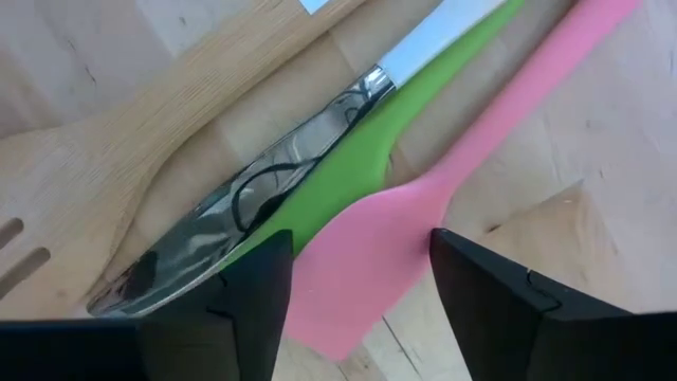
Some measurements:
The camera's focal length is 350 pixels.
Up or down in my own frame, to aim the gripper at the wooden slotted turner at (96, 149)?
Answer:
Move the gripper up.
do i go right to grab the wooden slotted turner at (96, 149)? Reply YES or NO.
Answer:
NO
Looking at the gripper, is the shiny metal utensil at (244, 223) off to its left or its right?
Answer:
Confirmed: left.
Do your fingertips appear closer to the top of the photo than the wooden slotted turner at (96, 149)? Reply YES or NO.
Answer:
NO.
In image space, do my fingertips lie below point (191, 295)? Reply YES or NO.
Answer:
NO.
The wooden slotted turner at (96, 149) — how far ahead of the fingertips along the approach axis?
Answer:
0.6 centimeters in the pointing direction.
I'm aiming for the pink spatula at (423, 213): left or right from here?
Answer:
Right, judging by the image.
